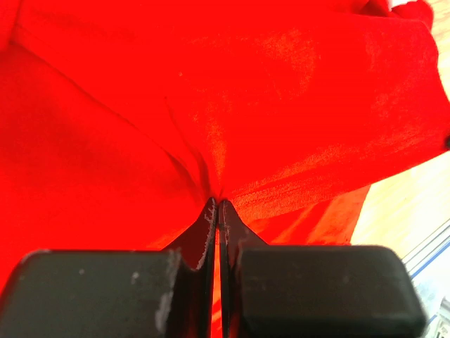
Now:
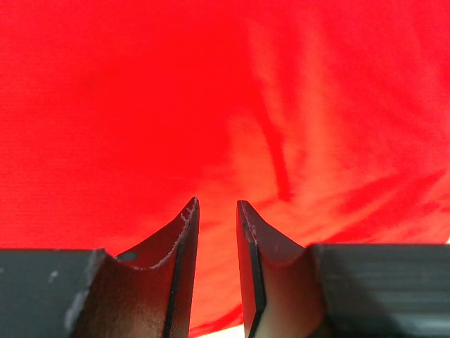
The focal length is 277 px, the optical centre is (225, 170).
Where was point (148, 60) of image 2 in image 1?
out of view
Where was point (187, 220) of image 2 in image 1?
on the gripper
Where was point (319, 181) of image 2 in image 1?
hidden
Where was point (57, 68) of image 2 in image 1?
out of view
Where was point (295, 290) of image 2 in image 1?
on the gripper
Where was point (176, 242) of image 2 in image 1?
on the gripper
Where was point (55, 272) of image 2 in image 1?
on the gripper
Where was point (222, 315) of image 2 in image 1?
out of view
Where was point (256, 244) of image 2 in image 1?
on the gripper
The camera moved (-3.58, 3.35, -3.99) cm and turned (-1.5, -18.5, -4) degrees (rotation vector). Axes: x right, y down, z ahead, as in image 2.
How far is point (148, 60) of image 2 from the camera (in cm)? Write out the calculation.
Same point in image 1: out of view, so can't triangulate
Estimated depth ≈ 15.8 cm
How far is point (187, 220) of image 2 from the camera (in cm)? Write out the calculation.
Same point in image 1: it moves with the camera, so can't triangulate
Estimated depth ≈ 11.1 cm
